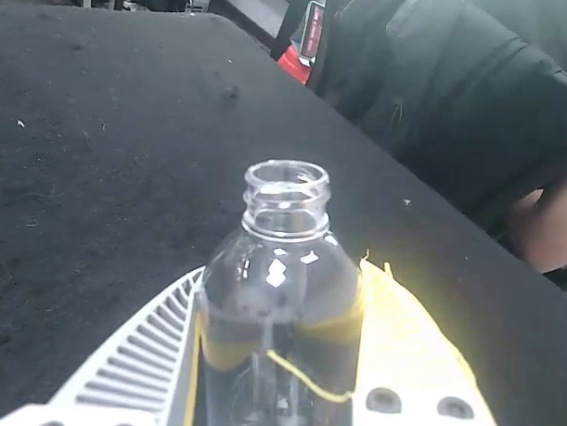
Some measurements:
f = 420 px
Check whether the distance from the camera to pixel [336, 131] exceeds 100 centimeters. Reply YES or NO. NO
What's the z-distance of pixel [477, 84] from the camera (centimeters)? approx. 52.8 centimeters
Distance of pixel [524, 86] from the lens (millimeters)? approx. 511 millimeters
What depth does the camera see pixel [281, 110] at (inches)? approx. 16.7 inches
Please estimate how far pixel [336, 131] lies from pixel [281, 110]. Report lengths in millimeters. approx. 63 millimeters
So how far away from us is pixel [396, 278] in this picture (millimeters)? approx. 321 millimeters
